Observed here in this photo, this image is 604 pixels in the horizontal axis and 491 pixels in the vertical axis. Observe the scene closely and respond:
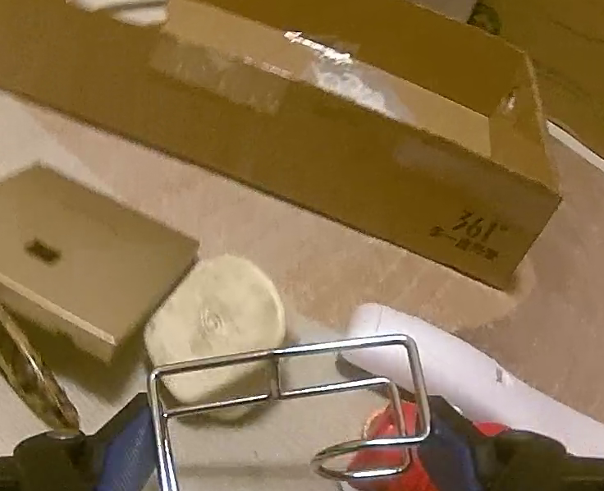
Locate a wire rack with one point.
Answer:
(285, 387)

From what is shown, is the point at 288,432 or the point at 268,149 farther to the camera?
the point at 268,149

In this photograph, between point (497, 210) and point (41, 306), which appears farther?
point (497, 210)

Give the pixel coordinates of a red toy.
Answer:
[412, 481]

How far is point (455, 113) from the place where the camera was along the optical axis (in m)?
0.452

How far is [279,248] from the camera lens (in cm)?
28.2

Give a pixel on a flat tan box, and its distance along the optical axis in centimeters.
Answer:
[55,257], 20.3 centimeters

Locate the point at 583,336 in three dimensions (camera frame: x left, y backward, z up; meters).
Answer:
(-0.154, -0.308, -0.049)

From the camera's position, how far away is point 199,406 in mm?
190

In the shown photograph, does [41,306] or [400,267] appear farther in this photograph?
[400,267]

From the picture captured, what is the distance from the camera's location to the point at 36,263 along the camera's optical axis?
19.4 centimetres

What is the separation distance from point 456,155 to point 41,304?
186 mm

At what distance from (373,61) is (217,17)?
127 mm

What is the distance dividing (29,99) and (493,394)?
275mm

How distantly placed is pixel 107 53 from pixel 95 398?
0.166m

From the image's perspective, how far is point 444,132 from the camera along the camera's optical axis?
424 millimetres

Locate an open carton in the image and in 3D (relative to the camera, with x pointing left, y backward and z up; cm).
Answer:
[276,116], at (1.1, -27.7, 5.9)

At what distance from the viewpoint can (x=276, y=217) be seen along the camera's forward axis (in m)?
0.297

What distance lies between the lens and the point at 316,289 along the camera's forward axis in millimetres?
270

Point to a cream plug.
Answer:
(217, 323)

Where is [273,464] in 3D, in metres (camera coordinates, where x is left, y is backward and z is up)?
(0.010, -0.201, -0.075)

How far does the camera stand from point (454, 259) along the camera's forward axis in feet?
1.003

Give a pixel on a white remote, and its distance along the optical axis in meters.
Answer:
(482, 387), 0.233 meters
